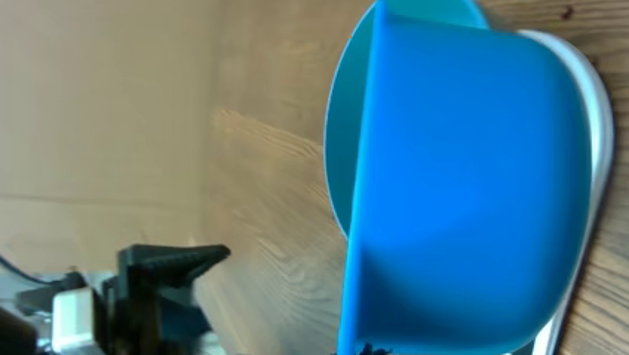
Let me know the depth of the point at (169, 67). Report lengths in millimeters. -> 985 mm
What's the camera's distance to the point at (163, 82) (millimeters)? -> 987 mm
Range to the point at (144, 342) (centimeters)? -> 38.7 cm
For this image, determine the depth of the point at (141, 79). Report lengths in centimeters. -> 96.6 cm
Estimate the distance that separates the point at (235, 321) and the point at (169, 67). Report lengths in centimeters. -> 51.1 cm
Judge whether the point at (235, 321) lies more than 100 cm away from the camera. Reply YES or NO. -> NO
